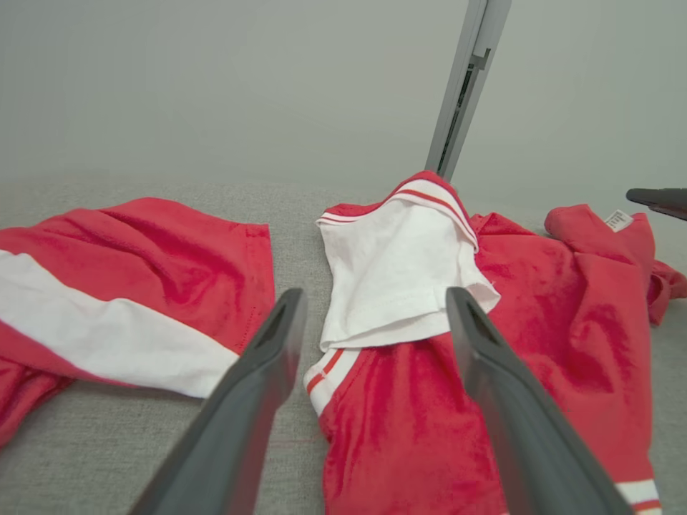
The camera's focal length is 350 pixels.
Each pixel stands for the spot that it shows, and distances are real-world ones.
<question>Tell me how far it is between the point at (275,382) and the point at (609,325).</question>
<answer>194 mm.</answer>
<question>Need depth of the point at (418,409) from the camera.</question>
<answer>171 mm.</answer>
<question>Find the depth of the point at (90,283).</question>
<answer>197 mm.</answer>
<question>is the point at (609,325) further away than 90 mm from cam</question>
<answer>Yes.</answer>
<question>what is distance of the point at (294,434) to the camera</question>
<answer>168 mm.</answer>
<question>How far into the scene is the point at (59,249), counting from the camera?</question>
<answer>207 mm.</answer>
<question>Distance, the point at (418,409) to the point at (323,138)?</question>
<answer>606 mm.</answer>
